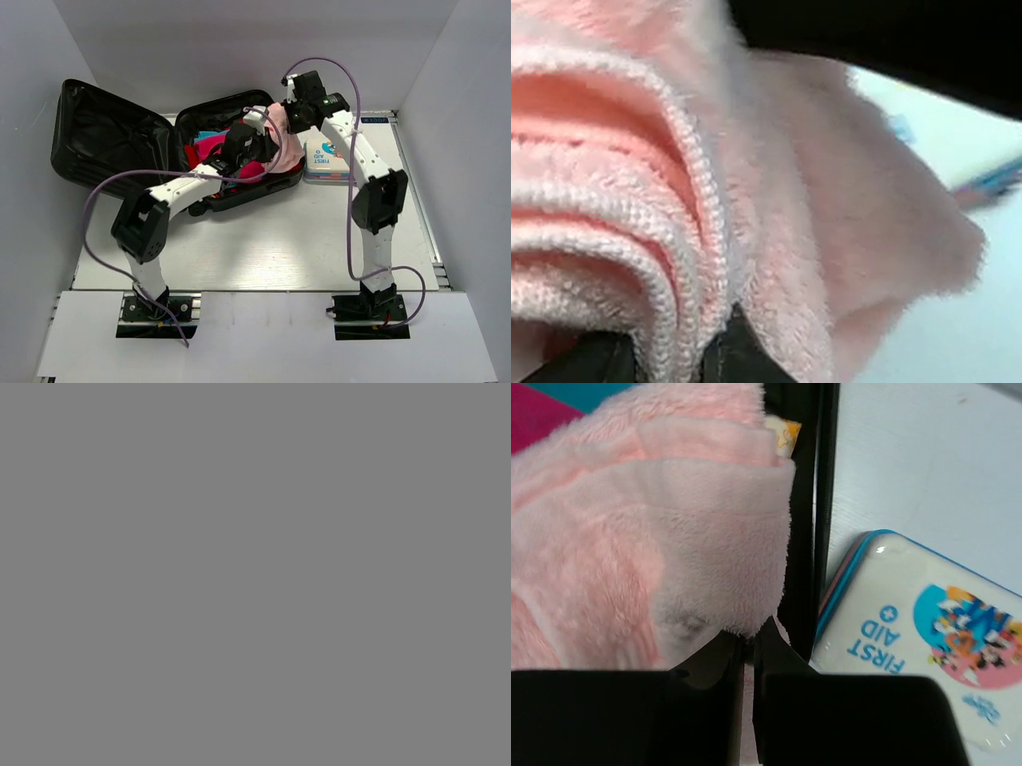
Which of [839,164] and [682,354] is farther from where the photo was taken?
[839,164]

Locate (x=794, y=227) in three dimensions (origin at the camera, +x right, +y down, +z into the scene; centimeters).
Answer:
(0.6, 0.7, 14.6)

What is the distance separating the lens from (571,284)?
0.118m

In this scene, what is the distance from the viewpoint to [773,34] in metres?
0.155

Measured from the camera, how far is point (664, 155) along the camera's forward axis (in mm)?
137

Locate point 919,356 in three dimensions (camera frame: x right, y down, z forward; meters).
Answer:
(0.083, 0.090, 0.395)

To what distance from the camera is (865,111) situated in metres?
0.173

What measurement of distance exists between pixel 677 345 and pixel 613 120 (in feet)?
0.159

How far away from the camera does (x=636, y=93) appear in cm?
13.5

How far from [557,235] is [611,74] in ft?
0.115

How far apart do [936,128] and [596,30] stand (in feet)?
0.826

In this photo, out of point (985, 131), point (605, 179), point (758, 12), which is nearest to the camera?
point (605, 179)

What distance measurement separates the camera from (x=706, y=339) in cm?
11.6

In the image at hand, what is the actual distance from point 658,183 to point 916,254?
0.073 m

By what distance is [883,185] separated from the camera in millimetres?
172

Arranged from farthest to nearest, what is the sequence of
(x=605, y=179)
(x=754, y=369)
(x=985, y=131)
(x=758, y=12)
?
(x=985, y=131) > (x=758, y=12) > (x=605, y=179) > (x=754, y=369)

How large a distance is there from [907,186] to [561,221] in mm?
88

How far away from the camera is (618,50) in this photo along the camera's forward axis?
14.7 centimetres

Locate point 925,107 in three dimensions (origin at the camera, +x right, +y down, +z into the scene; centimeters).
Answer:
(7.9, -4.1, 37.1)

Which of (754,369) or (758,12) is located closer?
(754,369)

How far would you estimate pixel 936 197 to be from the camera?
0.579ft

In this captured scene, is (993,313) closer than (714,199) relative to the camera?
No

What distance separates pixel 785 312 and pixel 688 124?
0.039 metres
